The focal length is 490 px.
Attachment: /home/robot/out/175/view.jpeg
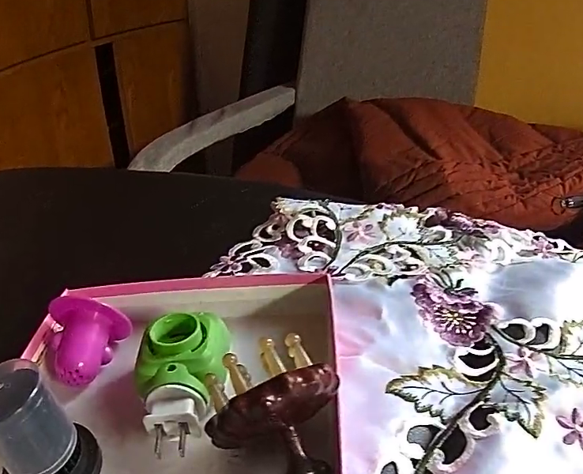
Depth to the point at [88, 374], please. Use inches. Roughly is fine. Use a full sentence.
From the lens, the point at [88, 374] is about 10 inches away.
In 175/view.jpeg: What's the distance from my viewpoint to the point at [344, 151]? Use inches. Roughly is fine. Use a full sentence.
The distance between the lens and the point at [344, 151] is 30 inches.
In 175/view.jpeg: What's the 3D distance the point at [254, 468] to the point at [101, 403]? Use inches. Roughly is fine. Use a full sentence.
The estimated distance from the point at [101, 403] to the point at [254, 468] is 4 inches.
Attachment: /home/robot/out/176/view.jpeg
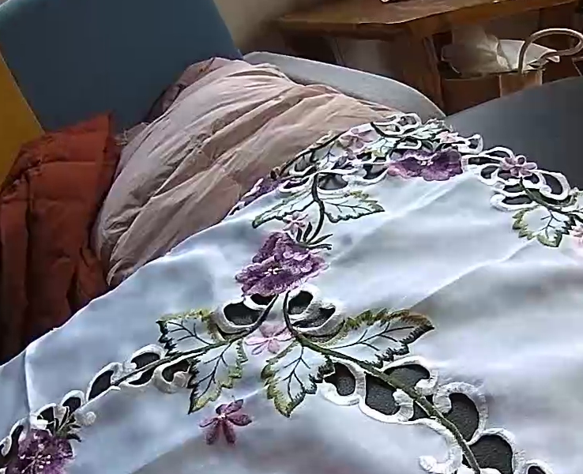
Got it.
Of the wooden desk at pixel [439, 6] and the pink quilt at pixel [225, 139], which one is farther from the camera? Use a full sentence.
As for the pink quilt at pixel [225, 139] and the wooden desk at pixel [439, 6], the farther away is the wooden desk.
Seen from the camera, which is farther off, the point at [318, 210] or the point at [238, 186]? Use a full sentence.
As for the point at [318, 210] and the point at [238, 186], the farther away is the point at [238, 186].
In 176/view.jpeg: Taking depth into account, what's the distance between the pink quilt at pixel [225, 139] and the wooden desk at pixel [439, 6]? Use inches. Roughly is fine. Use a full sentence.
A straight line from the pink quilt at pixel [225, 139] to the wooden desk at pixel [439, 6] would be 21 inches long.
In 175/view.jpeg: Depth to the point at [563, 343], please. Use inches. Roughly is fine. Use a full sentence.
Measured from the camera, the point at [563, 343] is 11 inches away.
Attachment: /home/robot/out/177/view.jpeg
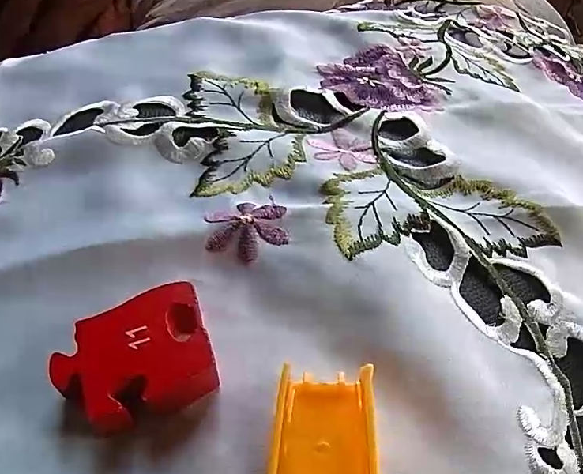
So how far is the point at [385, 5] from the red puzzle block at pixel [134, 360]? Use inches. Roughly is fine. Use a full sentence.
As the crow flies, the point at [385, 5] to the red puzzle block at pixel [134, 360] is 13 inches.
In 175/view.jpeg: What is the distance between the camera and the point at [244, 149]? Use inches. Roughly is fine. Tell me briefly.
The point at [244, 149] sits 46 inches from the camera.
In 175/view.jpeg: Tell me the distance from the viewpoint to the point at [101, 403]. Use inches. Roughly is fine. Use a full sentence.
From the lens, the point at [101, 403] is about 10 inches away.
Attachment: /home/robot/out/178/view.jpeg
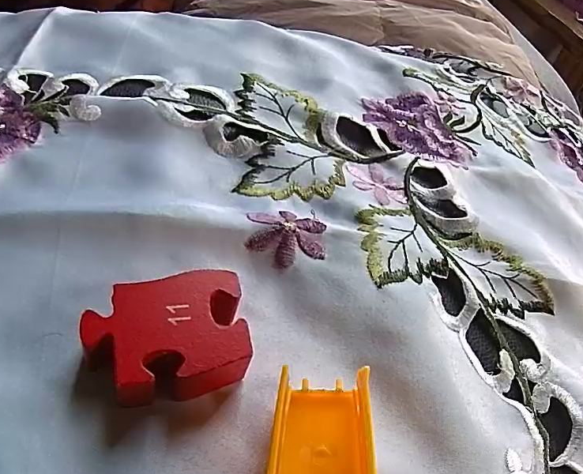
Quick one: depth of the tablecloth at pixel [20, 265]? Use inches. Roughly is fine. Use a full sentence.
Along the camera's viewing axis, the tablecloth at pixel [20, 265] is 5 inches out.
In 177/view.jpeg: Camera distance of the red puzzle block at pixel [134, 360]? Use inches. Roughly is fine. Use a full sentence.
From where the picture was taken, the red puzzle block at pixel [134, 360] is about 5 inches away.
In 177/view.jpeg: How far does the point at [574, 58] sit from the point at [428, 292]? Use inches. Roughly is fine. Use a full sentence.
The 3D distance between the point at [428, 292] and the point at [574, 58] comes to 11 inches.
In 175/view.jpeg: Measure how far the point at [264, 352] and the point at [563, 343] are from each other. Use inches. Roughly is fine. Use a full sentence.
The point at [264, 352] and the point at [563, 343] sit about 8 inches from each other.
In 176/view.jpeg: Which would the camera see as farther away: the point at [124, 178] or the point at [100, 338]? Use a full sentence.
Between the point at [124, 178] and the point at [100, 338], the object deeper in the scene is the point at [124, 178].
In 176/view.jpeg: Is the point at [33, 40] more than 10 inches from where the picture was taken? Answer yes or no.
Yes.
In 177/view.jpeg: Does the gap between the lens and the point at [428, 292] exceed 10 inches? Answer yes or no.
No.
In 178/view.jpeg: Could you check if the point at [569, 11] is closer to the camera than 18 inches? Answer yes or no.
No.
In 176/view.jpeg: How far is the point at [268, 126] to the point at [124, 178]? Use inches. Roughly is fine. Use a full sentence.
Taking depth into account, the point at [268, 126] and the point at [124, 178] are 8 inches apart.
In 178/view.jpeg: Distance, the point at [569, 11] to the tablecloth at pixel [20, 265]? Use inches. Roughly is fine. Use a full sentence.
The actual distance between the point at [569, 11] and the tablecloth at pixel [20, 265] is close to 43 inches.
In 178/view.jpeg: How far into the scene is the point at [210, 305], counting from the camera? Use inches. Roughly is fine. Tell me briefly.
The point at [210, 305] sits 5 inches from the camera.
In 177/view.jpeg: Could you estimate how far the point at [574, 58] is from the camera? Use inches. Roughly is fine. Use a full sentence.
As far as I can tell, the point at [574, 58] is 12 inches from the camera.
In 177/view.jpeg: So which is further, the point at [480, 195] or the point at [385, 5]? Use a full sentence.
When the point at [480, 195] and the point at [385, 5] are compared by camera distance, the farther is the point at [385, 5].
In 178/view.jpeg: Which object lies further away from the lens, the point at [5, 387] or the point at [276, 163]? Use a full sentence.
Looking at the point at [5, 387] and the point at [276, 163], the one further back is the point at [276, 163].
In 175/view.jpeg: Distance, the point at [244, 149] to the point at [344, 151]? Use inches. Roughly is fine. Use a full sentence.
The estimated distance from the point at [344, 151] to the point at [244, 149] is 18 inches.
